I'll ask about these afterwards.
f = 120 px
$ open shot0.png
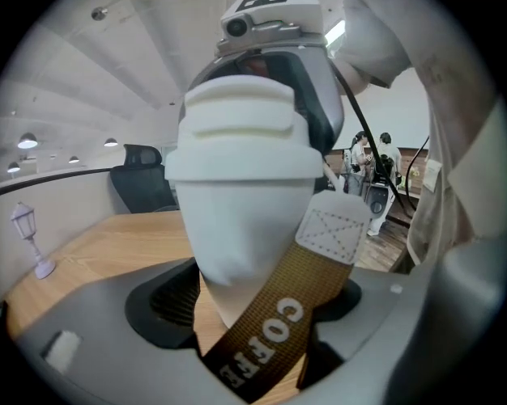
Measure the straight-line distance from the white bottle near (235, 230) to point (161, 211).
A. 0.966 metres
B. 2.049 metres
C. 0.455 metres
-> A
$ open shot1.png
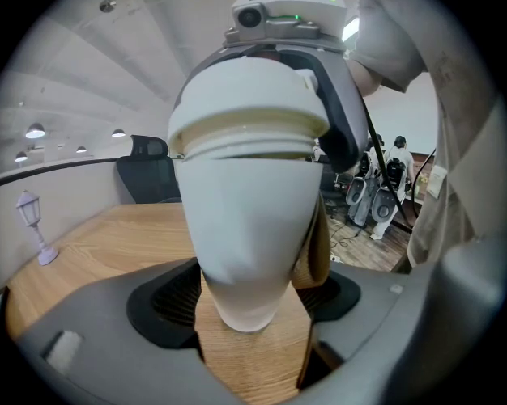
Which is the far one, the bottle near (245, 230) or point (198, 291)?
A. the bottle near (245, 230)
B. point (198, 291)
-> B
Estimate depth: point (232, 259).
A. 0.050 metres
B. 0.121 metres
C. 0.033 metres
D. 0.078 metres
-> A
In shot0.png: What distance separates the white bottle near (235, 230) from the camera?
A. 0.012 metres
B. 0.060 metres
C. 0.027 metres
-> B
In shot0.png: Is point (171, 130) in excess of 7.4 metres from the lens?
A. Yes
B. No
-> B
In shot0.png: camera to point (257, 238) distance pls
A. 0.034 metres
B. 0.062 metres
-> B
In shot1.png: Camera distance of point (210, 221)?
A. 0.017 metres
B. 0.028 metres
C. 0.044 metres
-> C
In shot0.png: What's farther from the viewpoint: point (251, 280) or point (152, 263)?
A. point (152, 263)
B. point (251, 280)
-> A
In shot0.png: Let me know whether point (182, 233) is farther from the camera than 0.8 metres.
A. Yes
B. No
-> B
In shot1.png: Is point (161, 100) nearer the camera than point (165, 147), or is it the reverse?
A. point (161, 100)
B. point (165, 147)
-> B
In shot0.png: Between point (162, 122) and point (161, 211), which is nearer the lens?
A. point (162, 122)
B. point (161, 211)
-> B
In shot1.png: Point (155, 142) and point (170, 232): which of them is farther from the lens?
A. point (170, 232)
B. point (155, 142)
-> B
